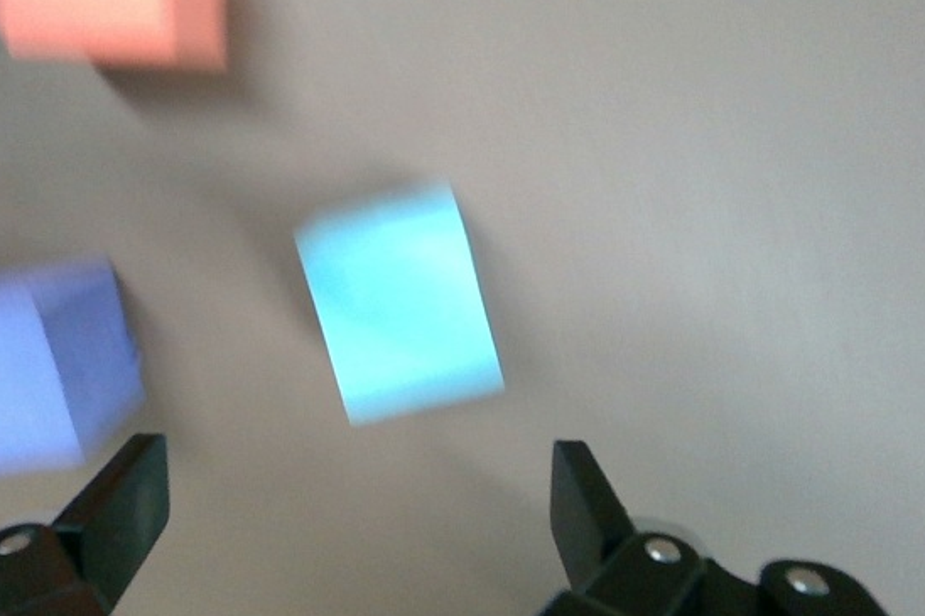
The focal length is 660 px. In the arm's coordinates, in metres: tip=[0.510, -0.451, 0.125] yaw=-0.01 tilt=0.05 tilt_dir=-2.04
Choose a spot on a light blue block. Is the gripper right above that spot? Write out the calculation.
Light blue block: pixel (397, 306)
Spot straight below the gripper: (378, 370)
Gap right in the picture ≈ 0.007 m
Gap up in the picture ≈ 0.024 m
Picture right, in the arm's axes = (cos(yaw), sin(yaw)) = (cos(-0.01), sin(-0.01)) = (1.000, -0.010)
Picture up, in the arm's axes = (-sin(yaw), cos(yaw)) = (0.010, 1.000)
Move = gap right × picture right + gap up × picture up = 0.007 × (1.000, -0.010) + 0.024 × (0.010, 1.000) = (0.007, 0.024) m
New position = tip + move = (0.510, -0.451) + (0.007, 0.024) = (0.517, -0.427) m
Distance to move = √(0.007² + 0.024²) = 0.025 m
Lined up (within 0.02 m)? 0.025 ≥ 0.02, so no
